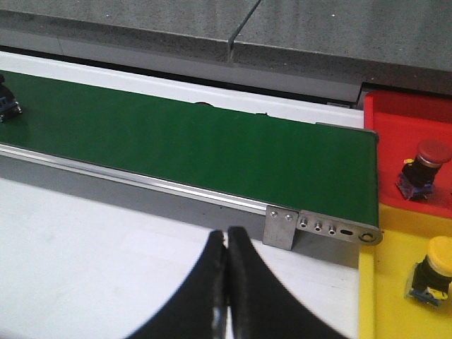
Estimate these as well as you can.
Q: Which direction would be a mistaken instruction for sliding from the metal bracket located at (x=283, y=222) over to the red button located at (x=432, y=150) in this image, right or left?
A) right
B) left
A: B
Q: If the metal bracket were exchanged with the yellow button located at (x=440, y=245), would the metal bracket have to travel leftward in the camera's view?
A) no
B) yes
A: A
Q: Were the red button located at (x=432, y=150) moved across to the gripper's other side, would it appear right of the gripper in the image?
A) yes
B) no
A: B
